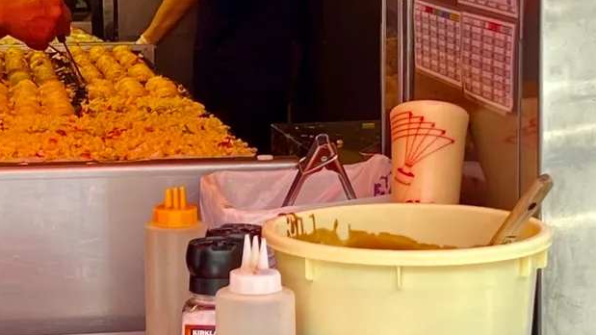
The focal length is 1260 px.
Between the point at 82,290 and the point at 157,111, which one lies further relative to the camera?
the point at 157,111

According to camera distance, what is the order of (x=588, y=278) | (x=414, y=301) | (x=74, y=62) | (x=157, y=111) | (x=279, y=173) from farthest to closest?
(x=74, y=62) > (x=157, y=111) > (x=279, y=173) > (x=588, y=278) > (x=414, y=301)

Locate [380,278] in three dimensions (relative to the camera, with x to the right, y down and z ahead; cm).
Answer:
(7, 10, 113)

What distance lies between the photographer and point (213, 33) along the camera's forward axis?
446cm

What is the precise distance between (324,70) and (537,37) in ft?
12.5

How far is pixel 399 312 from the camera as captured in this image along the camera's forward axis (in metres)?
1.14

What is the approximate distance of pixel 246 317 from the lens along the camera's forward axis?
3.64 ft

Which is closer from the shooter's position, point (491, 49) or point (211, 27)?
point (491, 49)

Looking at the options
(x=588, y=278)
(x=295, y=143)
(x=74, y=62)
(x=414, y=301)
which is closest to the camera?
(x=414, y=301)

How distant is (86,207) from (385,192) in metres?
0.47

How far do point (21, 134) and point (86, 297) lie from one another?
1.71 ft

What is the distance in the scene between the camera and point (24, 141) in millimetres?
2198

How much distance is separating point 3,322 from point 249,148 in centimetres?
58

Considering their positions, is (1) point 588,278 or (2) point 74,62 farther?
(2) point 74,62

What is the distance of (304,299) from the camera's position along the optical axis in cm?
118

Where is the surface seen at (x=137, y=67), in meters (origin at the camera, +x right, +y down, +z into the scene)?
(-0.46, -0.28, 3.54)

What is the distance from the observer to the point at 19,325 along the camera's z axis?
1881 mm

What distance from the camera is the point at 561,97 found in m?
1.32

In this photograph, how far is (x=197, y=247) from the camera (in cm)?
124

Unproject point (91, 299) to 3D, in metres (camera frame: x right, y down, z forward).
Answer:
(-0.31, 0.20, 1.91)

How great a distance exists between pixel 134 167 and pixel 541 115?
814 millimetres

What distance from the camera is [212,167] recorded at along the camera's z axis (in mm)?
1998

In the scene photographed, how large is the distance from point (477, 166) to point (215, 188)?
385mm
